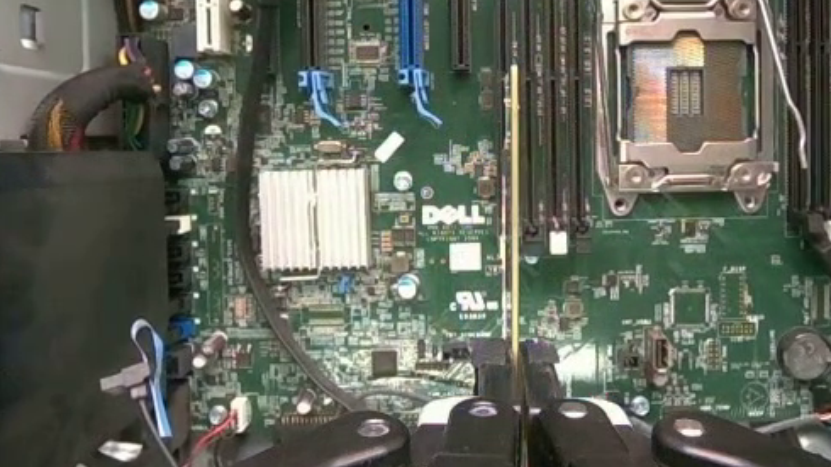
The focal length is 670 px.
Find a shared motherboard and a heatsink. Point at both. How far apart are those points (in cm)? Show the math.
Shared motherboard: at (579, 67), depth: about 28.4 cm
Heatsink: at (316, 208), depth: about 28.0 cm
Gap across the image: about 12.6 cm
Depth gap = 28.4 - 28.0 = 0.4 cm
Distance = sqrt(gap across the image^2 + depth gap^2) = sqrt(12.6^2 + 0.4^2) = 12.6 cm
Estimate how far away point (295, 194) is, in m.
0.280
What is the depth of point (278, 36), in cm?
28.4
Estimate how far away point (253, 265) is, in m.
0.284
